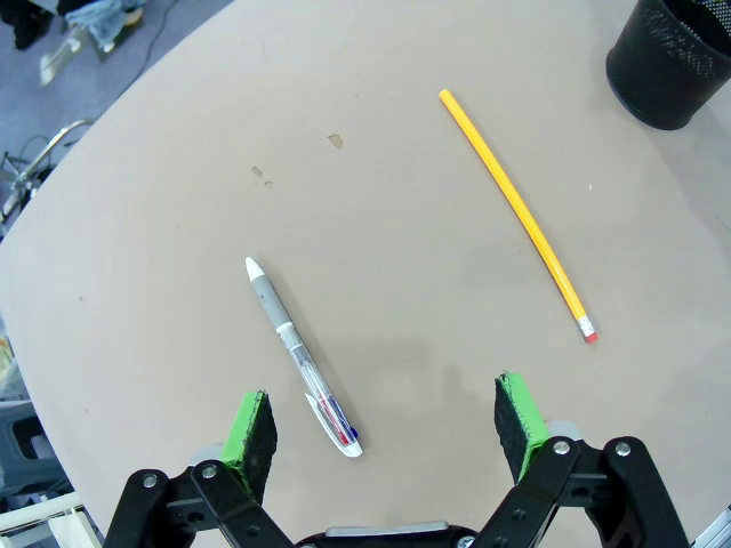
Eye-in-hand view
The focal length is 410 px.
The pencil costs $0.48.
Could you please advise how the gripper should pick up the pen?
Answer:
Grip gently across its middle
I wonder if pixel (23, 428) is further away from the camera than the silver pen seen at (299, 357). Write 1 for yes and 0 for no.
Answer:
1
i need the depth for pixel (117, 274)
Answer in a sentence.
Answer:
The depth is 28.9cm.
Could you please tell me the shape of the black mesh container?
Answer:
Cylindrical, like a cup
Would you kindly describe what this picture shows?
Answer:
A yellow pencil and a grey and white pen lie on a beige table, with a black mesh cup in the corner and a gripper with green-edged fingers at the bottom.
What is the true 3D distance from pixel (481, 186) to the silver pen seen at (299, 357)? Tell me briefly.
Answer:
Looks like 15.5cm.
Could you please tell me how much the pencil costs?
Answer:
The pencil costs $0.48.
